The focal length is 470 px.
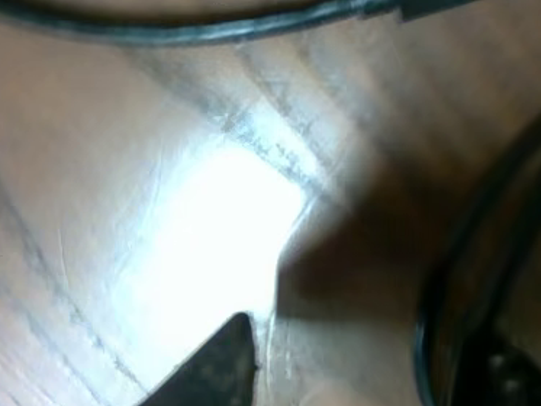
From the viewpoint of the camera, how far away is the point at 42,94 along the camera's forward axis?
0.108 metres

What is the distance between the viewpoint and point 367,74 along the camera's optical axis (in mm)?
85

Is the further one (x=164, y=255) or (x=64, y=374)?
(x=64, y=374)

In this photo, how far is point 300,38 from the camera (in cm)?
8.7

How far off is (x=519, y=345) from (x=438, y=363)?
1.8cm

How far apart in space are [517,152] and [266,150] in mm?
49

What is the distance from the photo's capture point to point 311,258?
102 mm

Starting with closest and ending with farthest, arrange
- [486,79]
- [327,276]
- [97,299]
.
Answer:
[486,79] → [327,276] → [97,299]

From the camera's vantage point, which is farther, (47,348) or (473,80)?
(47,348)

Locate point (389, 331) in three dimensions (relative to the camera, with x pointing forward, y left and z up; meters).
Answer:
(0.102, -0.026, -0.028)

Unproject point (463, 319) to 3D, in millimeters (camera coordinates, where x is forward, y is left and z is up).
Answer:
(95, -41, -25)

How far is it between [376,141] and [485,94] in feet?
0.071

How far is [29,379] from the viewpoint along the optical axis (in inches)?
5.50

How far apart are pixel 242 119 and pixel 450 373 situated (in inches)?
2.45

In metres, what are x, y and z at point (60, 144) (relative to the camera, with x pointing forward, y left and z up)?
(0.111, 0.046, 0.013)

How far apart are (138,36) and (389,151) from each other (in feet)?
0.179

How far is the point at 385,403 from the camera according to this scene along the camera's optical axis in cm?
10.8

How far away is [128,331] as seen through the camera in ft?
0.405

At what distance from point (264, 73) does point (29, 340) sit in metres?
0.097

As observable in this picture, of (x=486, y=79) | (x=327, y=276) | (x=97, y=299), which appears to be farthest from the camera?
(x=97, y=299)

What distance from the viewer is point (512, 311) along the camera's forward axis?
9.1cm

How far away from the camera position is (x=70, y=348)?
13.1 cm

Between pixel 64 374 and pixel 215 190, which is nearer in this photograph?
pixel 215 190
